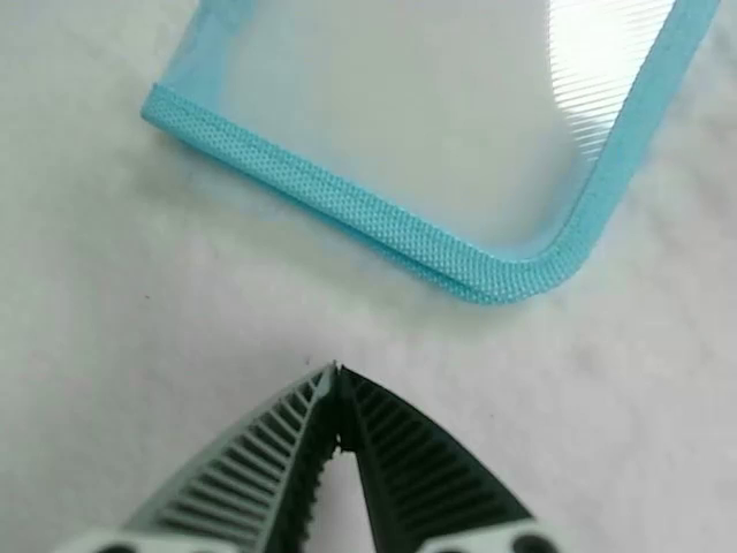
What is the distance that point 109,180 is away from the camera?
0.561 ft

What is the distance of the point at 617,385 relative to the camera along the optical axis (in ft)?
0.440

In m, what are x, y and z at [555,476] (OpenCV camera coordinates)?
(0.047, 0.051, 0.133)

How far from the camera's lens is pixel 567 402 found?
0.135 m

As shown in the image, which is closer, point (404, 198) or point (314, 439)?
point (314, 439)

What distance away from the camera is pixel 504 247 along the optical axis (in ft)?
0.478

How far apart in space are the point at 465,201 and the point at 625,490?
0.085m

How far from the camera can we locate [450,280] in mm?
146

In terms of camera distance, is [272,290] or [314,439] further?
[272,290]

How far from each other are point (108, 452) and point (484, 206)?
0.430 ft

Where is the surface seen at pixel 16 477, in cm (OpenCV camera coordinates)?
(-10.7, 6.1, 15.7)

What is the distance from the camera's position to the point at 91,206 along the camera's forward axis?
170 millimetres

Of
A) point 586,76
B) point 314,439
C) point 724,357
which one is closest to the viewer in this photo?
point 314,439

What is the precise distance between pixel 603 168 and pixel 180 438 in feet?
0.466

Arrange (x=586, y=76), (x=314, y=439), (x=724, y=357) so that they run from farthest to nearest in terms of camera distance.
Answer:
(x=586, y=76)
(x=724, y=357)
(x=314, y=439)

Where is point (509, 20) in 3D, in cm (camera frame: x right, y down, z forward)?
(4.3, -7.8, 15.9)

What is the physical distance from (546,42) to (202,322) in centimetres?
13.3

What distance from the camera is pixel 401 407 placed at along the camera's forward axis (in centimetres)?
10.9

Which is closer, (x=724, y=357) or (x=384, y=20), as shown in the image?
(x=724, y=357)

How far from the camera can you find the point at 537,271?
142mm

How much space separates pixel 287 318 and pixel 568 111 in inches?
3.99

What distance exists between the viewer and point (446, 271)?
0.468 feet

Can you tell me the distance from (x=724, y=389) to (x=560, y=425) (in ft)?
0.135
